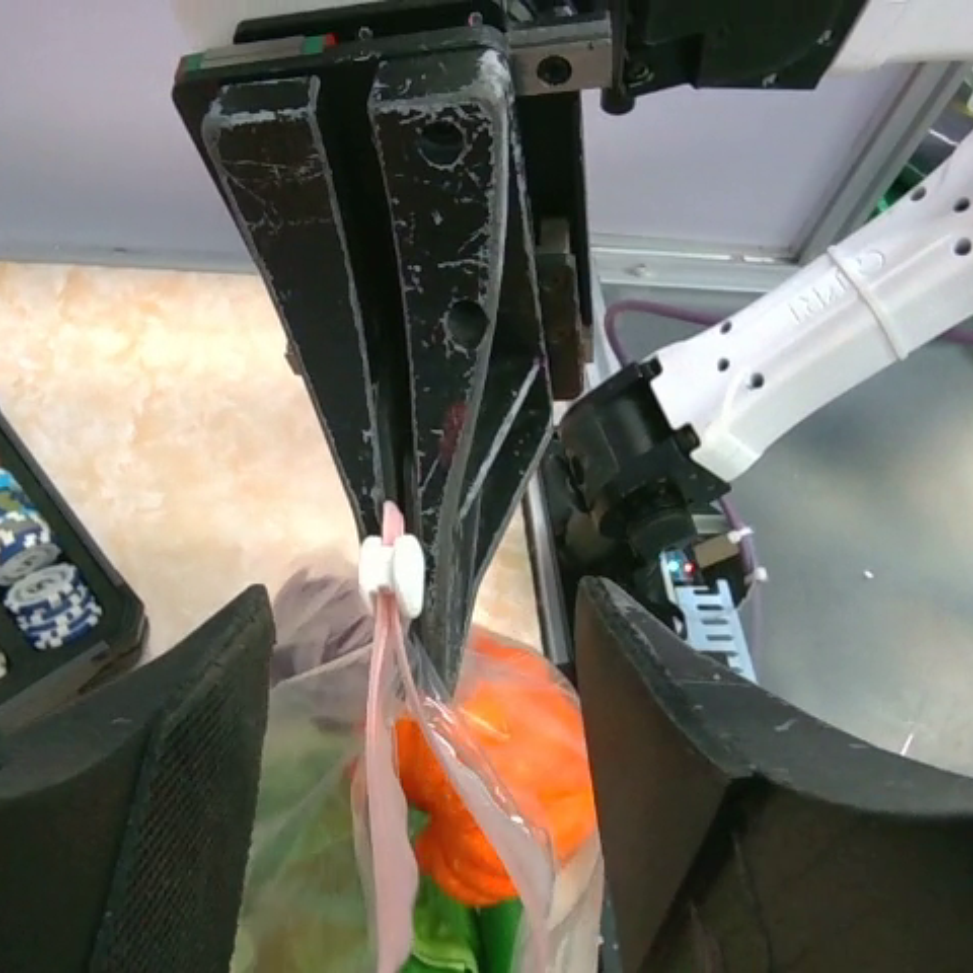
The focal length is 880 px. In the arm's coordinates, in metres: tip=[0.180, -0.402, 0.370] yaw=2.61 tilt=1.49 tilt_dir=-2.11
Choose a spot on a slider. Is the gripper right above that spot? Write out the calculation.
Slider: at (392, 574)
Where the gripper would land: (413, 674)
Gap right in the image ≈ -0.006 m
Gap up in the image ≈ 0.014 m
Image right, in the arm's axes = (cos(yaw), sin(yaw)) = (cos(2.61), sin(2.61)) = (-0.862, 0.507)
Image up, in the arm's axes = (-sin(yaw), cos(yaw)) = (-0.507, -0.862)
Move = gap right · image right + gap up · image up = -0.006 · (-0.862, 0.507) + 0.014 · (-0.507, -0.862) = (-0.002, -0.015) m
Goal = tip + move = (0.180, -0.402) + (-0.002, -0.015) = (0.178, -0.417) m
Length of the move = √((-0.002)² + (-0.015)²) = 0.015 m
Lined up (within 0.02 m)? 0.015 < 0.02, so yes
